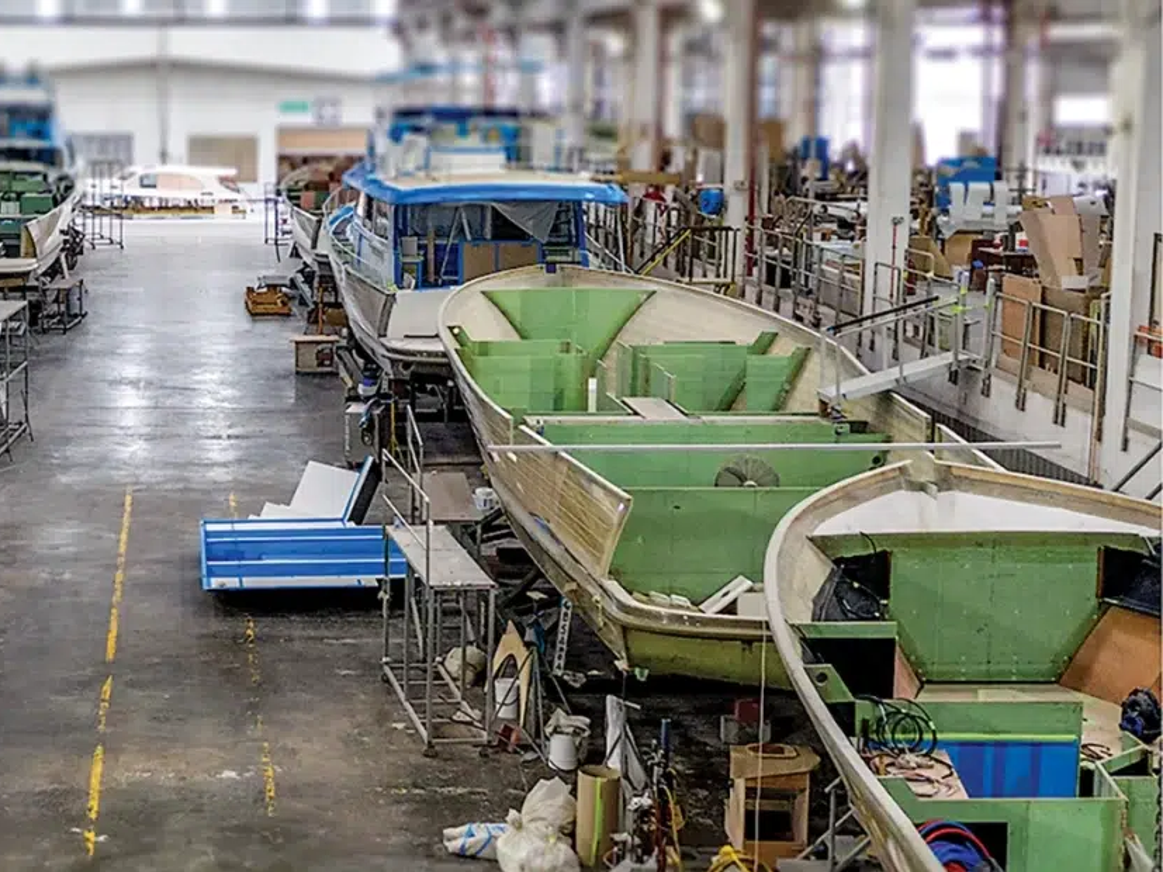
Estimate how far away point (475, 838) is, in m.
11.930
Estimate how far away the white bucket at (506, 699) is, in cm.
1410.9
